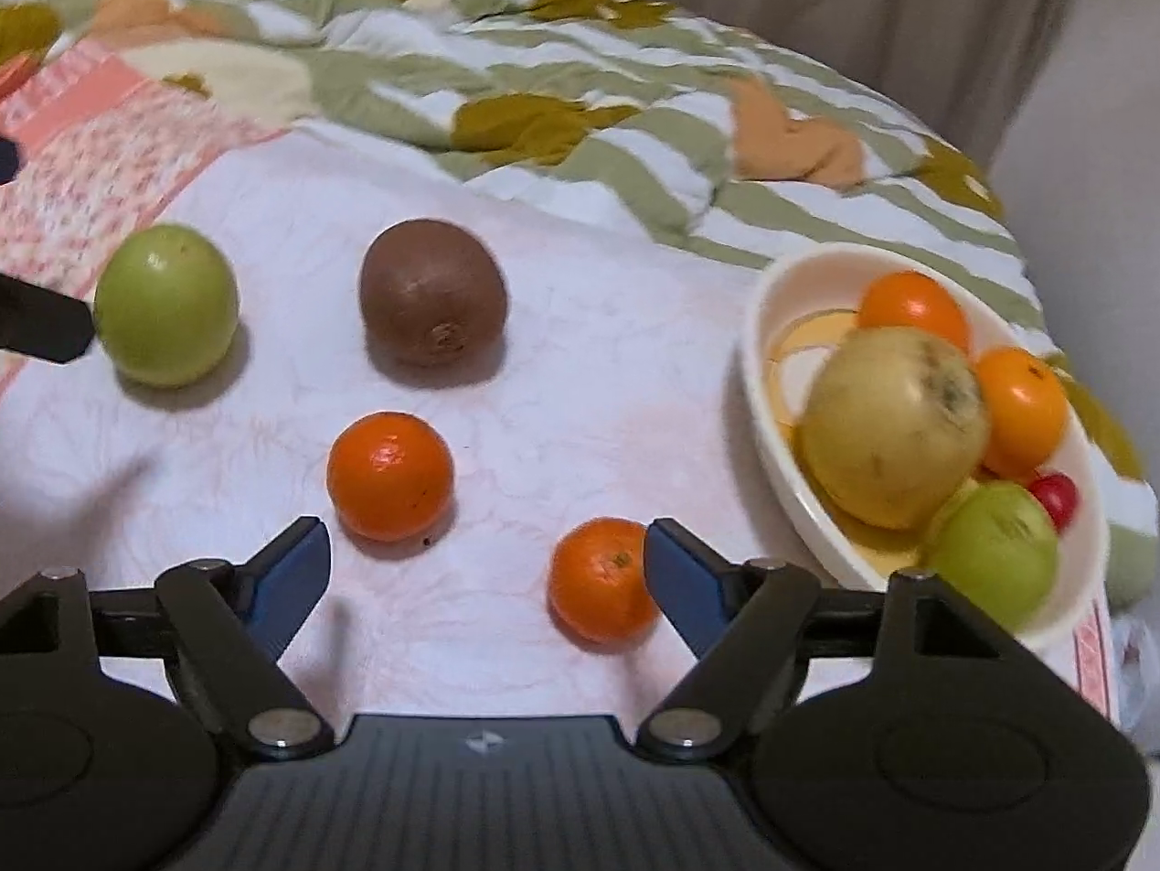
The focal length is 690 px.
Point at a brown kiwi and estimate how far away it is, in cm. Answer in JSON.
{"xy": [434, 294], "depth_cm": 22.5}
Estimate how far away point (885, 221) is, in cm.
71.2
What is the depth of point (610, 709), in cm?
17.6
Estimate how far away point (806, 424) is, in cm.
22.1
